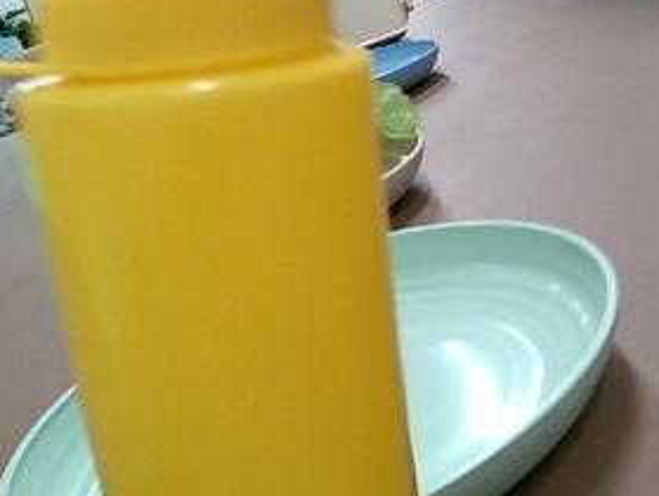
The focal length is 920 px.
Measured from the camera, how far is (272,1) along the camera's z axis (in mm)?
98

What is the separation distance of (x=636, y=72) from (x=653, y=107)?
4.12 inches

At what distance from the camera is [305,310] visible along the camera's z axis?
0.10 meters

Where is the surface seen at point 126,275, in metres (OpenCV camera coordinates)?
(-0.021, 0.003, 0.102)

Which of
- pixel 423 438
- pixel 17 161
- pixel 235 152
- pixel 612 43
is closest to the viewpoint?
pixel 235 152

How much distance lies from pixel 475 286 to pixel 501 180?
6.24 inches

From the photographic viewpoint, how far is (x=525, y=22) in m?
0.99

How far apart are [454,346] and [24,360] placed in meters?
0.26

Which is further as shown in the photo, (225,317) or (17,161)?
(17,161)

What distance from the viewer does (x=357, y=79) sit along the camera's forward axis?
0.339 feet

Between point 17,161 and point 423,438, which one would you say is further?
point 17,161

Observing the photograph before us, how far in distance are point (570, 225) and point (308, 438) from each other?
312mm

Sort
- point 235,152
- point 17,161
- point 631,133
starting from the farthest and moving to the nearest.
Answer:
point 17,161 > point 631,133 > point 235,152

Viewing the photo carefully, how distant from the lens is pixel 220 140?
96mm

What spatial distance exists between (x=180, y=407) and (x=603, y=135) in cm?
44.4

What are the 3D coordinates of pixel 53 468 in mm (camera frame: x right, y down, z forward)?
(-86, 69, 304)

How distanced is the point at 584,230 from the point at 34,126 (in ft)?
1.04

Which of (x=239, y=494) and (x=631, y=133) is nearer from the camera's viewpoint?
(x=239, y=494)

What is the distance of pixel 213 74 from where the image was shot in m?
0.10

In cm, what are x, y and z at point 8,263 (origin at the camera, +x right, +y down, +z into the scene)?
(-23.0, 1.0, 70.0)

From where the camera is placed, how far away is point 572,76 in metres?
0.67

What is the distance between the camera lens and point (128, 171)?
9.8 cm

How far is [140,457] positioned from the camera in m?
0.11
